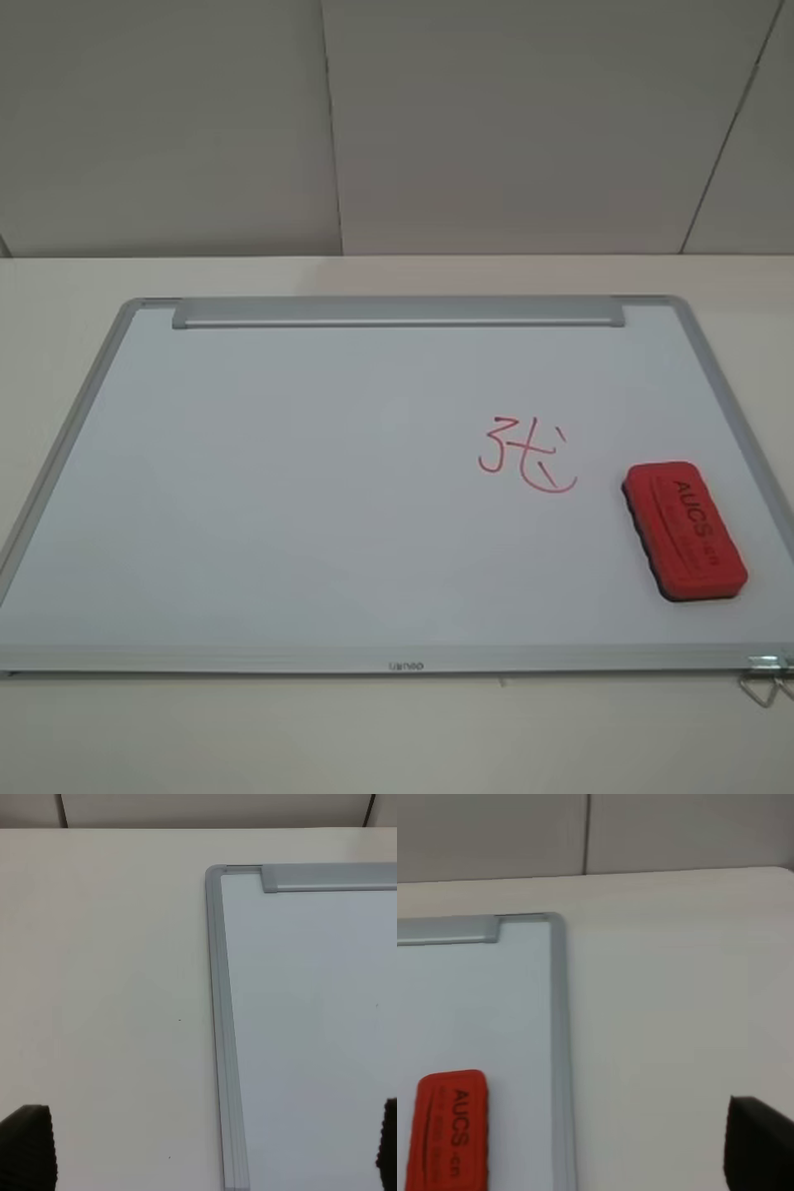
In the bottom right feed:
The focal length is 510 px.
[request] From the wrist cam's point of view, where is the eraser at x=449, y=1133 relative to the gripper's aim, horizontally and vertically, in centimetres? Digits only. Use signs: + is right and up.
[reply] [-6.5, -16.6]
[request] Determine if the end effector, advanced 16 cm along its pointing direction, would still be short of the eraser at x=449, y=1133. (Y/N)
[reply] Y
